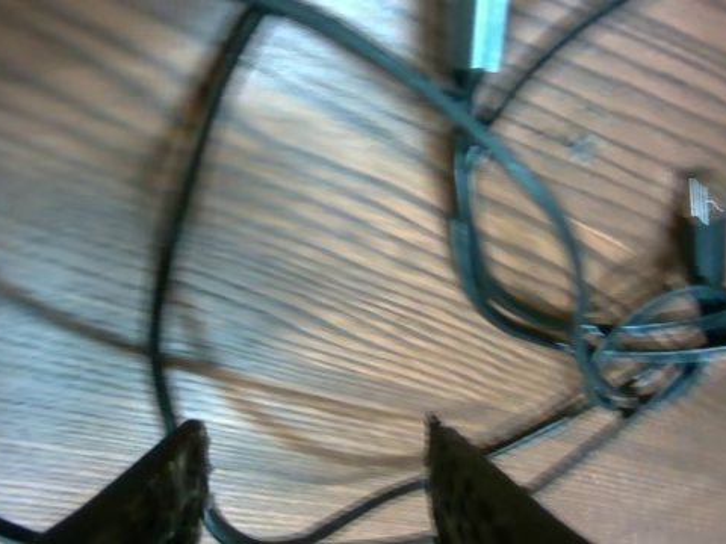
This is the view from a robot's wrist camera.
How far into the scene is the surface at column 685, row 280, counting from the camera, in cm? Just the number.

18.5

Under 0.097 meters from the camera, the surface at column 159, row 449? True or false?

True

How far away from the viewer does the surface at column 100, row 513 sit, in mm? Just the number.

57

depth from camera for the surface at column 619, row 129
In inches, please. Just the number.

5.6

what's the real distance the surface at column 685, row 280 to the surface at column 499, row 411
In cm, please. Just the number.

8.1

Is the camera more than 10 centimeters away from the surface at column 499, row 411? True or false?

True

